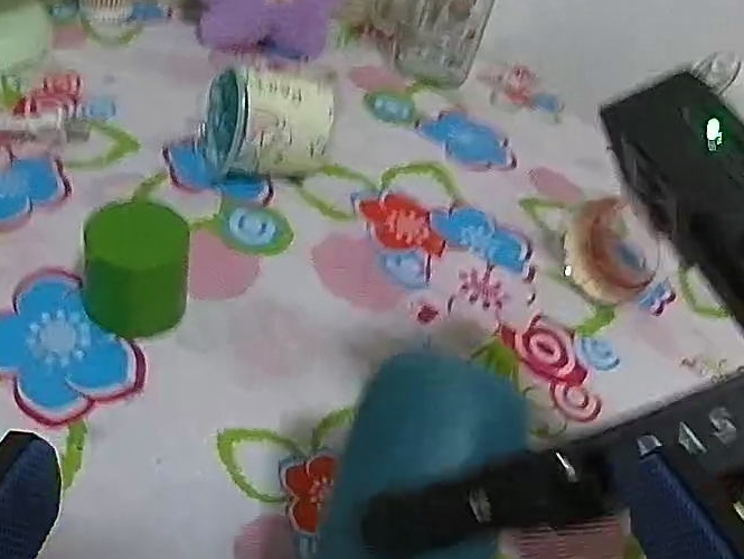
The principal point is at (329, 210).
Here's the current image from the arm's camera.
(1) Can you work out the 3D position of the green cup relative to the camera? Please use x forward, y right, z up and give the numbers in centimetres.
Solution: [28.7, -8.8, -1.1]
